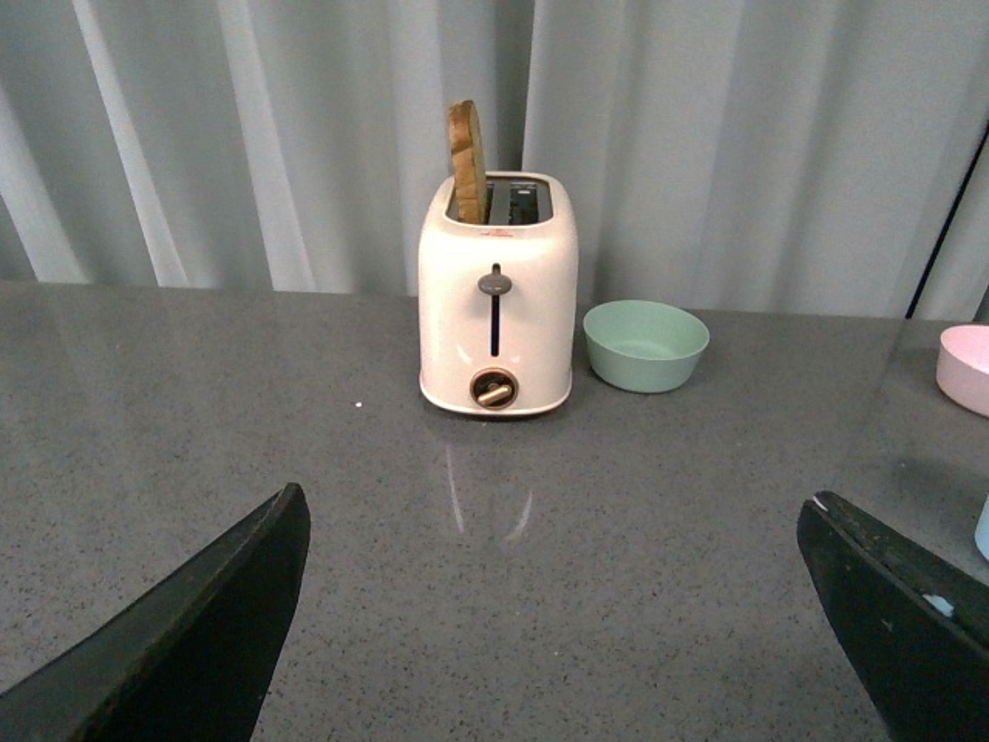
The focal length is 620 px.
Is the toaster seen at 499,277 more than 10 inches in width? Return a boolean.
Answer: False
